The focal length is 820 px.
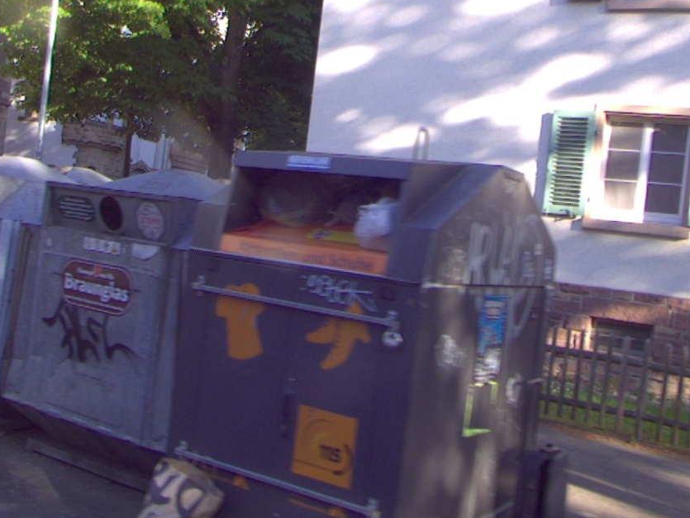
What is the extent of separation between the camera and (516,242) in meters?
3.81

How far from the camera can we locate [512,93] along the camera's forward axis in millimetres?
11109

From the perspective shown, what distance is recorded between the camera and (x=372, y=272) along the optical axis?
3.20 m

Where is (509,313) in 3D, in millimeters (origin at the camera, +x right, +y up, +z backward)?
(784, -247, -3842)

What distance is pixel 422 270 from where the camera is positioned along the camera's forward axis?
3.09 meters

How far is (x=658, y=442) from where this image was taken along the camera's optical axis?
705 centimetres

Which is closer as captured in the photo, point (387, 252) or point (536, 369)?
point (387, 252)

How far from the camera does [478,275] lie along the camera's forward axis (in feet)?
11.5

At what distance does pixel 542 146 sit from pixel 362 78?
9.69 feet

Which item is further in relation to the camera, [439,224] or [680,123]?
[680,123]

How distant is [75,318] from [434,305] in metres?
2.13

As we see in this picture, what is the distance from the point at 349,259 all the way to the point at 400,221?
0.25 metres

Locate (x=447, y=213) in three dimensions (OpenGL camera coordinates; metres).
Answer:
(0.42, 0.18, -3.27)

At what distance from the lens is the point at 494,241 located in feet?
11.7

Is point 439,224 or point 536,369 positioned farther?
point 536,369

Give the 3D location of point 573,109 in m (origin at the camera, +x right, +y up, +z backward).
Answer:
(3.04, 1.91, -10.71)

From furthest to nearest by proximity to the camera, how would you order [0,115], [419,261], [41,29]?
[0,115]
[41,29]
[419,261]

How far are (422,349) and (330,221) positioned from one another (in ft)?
3.15

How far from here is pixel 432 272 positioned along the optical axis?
10.2 feet

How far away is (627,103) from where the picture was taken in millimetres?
10444

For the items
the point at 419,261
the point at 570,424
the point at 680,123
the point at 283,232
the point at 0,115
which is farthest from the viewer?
the point at 0,115

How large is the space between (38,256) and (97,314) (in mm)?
592

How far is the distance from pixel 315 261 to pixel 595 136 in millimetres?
8159
